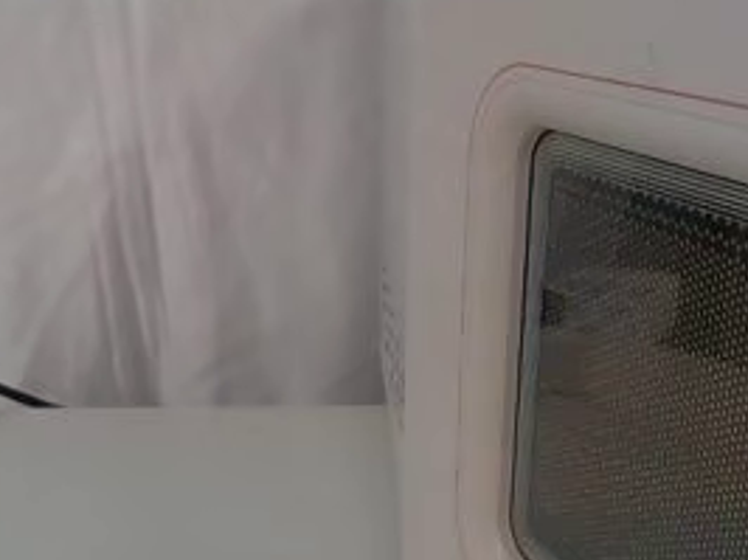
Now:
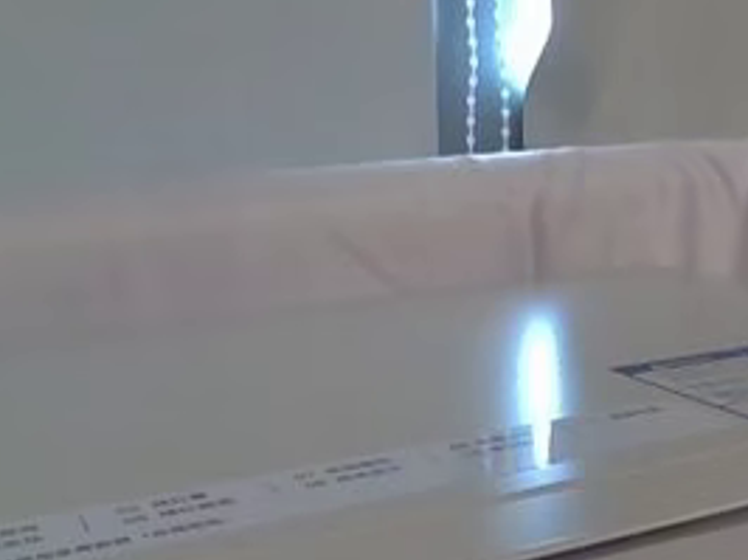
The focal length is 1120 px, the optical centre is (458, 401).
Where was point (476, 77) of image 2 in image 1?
out of view
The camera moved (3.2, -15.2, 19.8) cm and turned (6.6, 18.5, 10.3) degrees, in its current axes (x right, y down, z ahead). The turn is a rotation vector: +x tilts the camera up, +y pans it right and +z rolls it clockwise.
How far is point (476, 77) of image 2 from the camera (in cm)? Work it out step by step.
Match in image 1: out of view, so can't triangulate
Depth: about 76.5 cm
